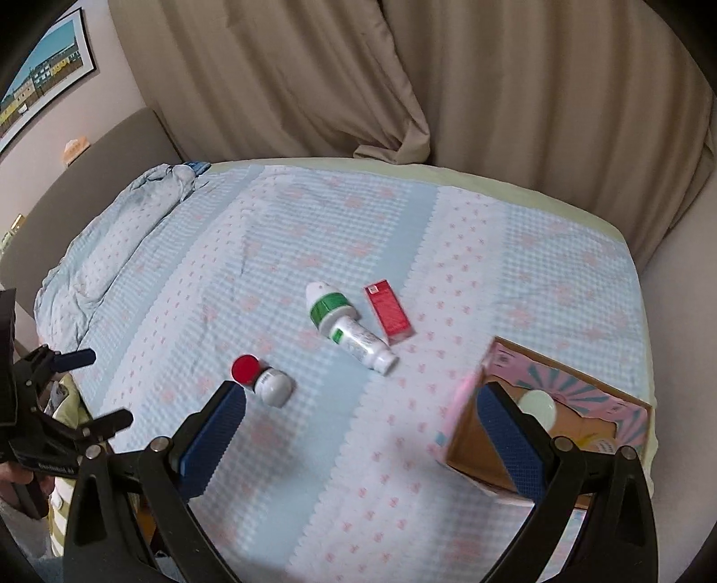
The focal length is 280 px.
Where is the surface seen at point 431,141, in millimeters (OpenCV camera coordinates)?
(209, -466, 678)

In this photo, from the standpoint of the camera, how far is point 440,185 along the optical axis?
0.61 m

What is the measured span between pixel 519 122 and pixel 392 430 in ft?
2.54

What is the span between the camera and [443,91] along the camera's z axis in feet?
1.76

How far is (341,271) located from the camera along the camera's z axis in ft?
1.70

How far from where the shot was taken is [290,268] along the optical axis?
0.54 metres

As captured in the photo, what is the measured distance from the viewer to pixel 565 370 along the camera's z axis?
0.883 ft

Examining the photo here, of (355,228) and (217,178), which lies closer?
(355,228)

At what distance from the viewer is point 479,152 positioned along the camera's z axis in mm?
651

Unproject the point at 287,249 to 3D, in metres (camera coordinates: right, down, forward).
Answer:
(-0.156, -0.116, 0.574)

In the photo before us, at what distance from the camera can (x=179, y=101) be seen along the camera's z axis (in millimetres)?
729

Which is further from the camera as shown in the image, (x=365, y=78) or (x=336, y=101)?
(x=336, y=101)

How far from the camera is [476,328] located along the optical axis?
1.357 feet

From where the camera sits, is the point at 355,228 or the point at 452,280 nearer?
the point at 452,280

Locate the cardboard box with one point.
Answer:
(596,395)

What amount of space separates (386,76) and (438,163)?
30.1 cm

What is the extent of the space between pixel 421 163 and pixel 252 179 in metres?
0.53

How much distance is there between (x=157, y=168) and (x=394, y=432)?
1.28 meters
